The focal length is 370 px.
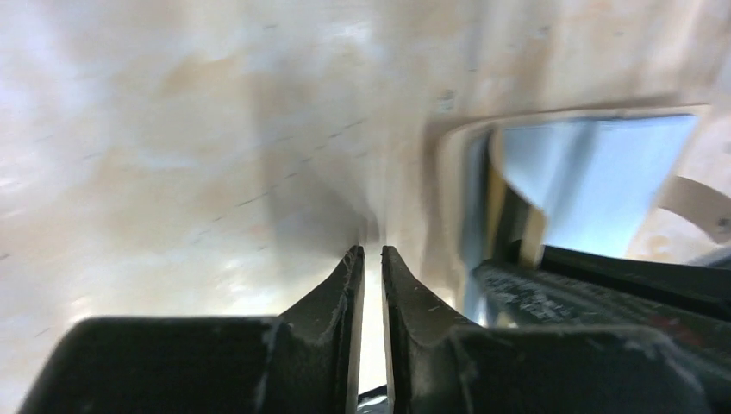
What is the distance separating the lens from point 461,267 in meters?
0.180

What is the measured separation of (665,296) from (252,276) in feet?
0.435

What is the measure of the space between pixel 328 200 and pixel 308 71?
0.150 feet

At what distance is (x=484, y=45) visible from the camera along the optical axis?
127mm

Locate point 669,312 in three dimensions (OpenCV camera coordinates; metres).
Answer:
(0.082, 0.029, 0.101)

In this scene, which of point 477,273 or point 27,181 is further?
point 477,273

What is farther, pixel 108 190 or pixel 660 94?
pixel 660 94

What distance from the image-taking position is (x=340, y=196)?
0.135 meters

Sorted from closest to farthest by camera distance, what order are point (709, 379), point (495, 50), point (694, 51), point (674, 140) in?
1. point (709, 379)
2. point (495, 50)
3. point (694, 51)
4. point (674, 140)

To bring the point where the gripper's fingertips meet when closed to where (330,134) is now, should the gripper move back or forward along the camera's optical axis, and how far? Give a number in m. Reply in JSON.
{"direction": "back", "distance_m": 0.028}

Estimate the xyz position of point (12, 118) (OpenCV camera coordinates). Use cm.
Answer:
(-8.4, -2.1, 8.6)

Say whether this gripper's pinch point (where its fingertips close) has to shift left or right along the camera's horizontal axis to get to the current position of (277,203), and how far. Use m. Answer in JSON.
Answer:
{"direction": "left", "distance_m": 0.032}

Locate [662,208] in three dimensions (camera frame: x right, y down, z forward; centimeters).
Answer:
(18.8, 0.1, 23.8)

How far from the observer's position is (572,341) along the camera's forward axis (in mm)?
32

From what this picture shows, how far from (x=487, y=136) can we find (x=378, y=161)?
48mm

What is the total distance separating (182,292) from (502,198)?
0.119 meters

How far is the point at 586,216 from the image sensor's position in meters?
0.200

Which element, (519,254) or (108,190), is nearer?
(108,190)

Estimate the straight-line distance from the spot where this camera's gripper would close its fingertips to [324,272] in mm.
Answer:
21

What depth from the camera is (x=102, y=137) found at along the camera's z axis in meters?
0.095

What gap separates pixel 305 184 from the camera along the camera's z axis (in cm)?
12.6

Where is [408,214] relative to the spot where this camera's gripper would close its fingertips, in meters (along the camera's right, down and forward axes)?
(0.015, -0.016, 0.005)

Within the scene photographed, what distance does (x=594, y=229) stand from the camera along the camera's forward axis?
0.210m

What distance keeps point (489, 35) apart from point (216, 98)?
0.091 metres

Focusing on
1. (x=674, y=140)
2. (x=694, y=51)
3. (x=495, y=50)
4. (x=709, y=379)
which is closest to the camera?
(x=709, y=379)

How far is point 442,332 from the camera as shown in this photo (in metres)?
0.070

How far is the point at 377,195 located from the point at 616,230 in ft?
0.546
